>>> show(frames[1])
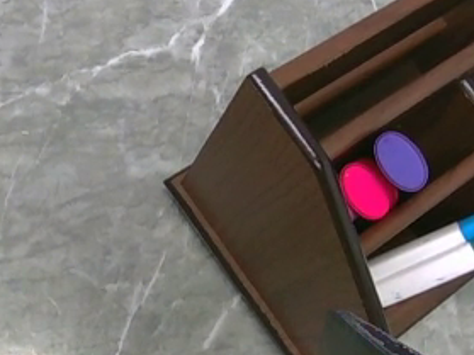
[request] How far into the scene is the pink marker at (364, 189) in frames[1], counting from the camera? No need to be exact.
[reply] 28cm
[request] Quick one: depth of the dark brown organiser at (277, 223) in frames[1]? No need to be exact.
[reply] 30cm
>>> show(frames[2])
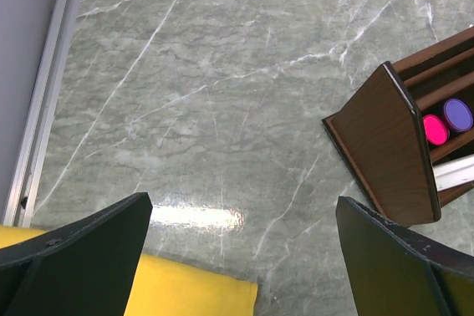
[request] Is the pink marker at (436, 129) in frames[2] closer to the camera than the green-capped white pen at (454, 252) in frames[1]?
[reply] yes
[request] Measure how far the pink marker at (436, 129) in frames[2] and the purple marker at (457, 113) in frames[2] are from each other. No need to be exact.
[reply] 2cm
